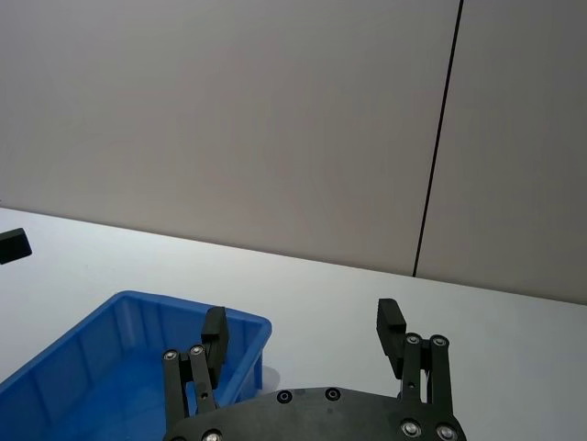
(1) Is the surface at x=428, y=119 or the surface at x=97, y=40 the nearer one?
Solution: surface at x=428, y=119
(2) Estimate the real-world distance between the surface at x=348, y=20 and the surface at x=456, y=191. Measure in millimetres. Number only.
Solution: 270
(3) Is the surface at x=456, y=191 set back farther from the camera than the surface at x=245, y=161?
Solution: no
(4) What's the z-distance of the surface at x=348, y=20 from the camera (millimetres)? Number only.
Solution: 463
(5) How far away does the surface at x=470, y=326 sit from the point where this was shot (millimetres)? Number only.
Solution: 454
(6) If I drew a straight line from the surface at x=32, y=32 to the surface at x=470, y=326, how long would it be (millimetres)? Number only.
Solution: 804
